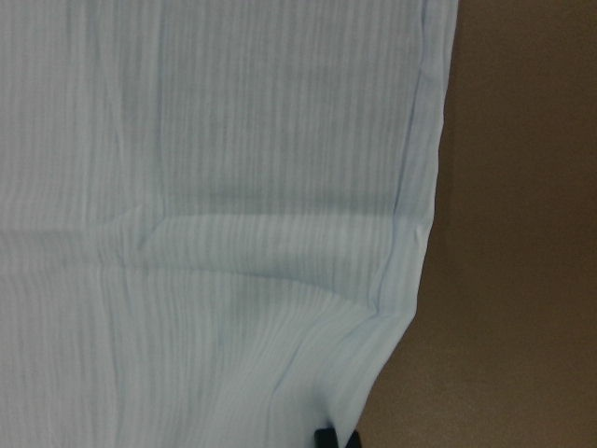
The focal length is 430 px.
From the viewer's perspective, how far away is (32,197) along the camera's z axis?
0.215 meters

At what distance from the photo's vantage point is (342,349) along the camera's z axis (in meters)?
0.191

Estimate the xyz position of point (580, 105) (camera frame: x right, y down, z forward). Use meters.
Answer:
(0.122, -0.051, 0.187)

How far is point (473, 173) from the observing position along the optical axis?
0.195m

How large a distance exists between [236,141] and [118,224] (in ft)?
0.236

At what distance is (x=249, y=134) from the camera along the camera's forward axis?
203mm

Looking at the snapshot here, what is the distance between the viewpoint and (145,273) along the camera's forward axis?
214 mm

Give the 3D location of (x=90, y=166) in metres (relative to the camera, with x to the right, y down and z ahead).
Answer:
(-0.103, -0.027, 0.211)

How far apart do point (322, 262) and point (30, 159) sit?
153mm

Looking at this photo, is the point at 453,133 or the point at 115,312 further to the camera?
the point at 115,312

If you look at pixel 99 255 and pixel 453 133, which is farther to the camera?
pixel 99 255

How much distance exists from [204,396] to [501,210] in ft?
0.553

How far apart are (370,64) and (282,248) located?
0.093 metres

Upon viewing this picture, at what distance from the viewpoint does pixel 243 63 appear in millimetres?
199

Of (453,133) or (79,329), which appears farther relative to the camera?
(79,329)

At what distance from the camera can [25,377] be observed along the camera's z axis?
227 mm

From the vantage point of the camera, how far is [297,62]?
19.6 cm

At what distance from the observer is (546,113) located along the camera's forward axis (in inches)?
7.44

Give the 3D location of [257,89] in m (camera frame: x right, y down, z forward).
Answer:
(-0.019, -0.062, 0.200)

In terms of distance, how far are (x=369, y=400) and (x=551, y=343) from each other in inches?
3.52

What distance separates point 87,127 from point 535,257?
220 mm
